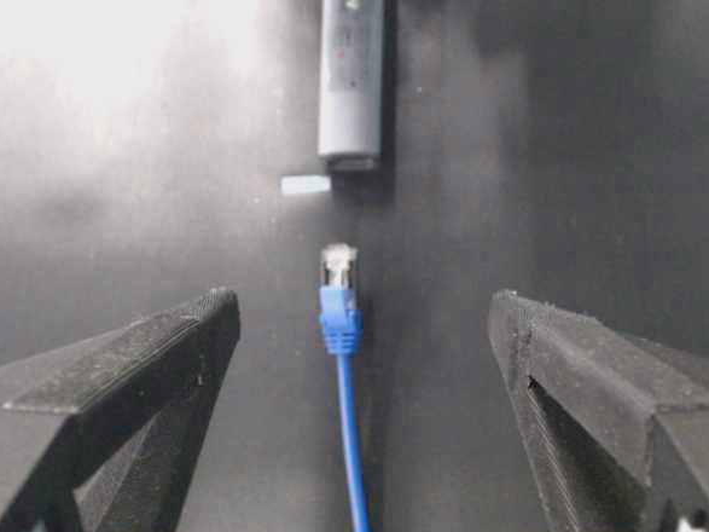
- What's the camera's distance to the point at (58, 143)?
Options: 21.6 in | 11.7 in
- 11.7 in
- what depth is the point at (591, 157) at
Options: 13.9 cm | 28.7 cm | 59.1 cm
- 28.7 cm
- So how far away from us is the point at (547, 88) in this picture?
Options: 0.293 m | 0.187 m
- 0.293 m
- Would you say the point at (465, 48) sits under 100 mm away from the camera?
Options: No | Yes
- No
